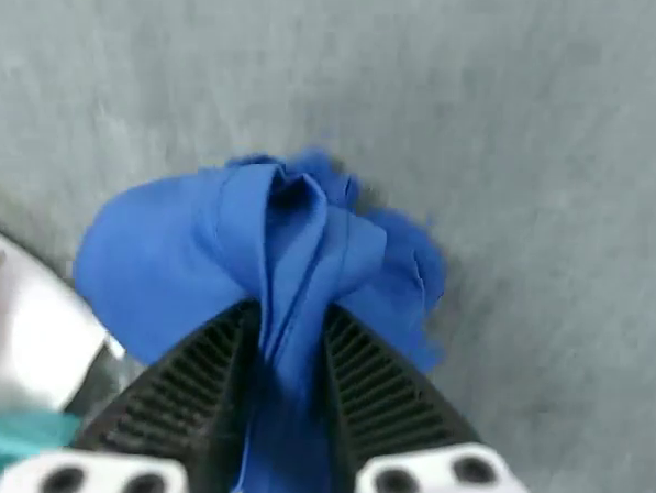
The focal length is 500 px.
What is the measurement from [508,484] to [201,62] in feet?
0.93

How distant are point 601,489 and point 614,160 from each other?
19.3 cm

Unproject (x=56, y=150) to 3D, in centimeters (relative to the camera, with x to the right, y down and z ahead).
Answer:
(-15.9, -5.6, 28.9)

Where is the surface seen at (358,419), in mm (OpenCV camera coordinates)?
(6, 31, 91)

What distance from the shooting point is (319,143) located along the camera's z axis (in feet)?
0.97

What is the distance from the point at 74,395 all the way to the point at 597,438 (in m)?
0.30

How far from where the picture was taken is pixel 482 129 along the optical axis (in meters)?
0.30

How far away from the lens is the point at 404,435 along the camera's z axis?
87 millimetres

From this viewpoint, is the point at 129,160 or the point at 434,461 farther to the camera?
the point at 129,160

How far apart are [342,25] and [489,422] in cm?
25.0

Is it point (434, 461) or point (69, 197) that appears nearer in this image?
point (434, 461)

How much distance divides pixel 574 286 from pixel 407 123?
13.8 centimetres

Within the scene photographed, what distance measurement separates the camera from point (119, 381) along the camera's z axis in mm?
283

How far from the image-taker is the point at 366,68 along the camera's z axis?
302mm

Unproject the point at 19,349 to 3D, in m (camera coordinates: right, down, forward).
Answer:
(-0.173, 0.058, 0.278)

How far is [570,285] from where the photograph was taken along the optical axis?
300 millimetres

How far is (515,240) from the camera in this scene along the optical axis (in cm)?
30.0

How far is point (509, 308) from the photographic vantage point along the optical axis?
29.7cm

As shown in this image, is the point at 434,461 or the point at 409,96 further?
the point at 409,96

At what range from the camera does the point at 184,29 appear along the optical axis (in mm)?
296

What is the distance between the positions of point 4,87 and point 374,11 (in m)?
0.23
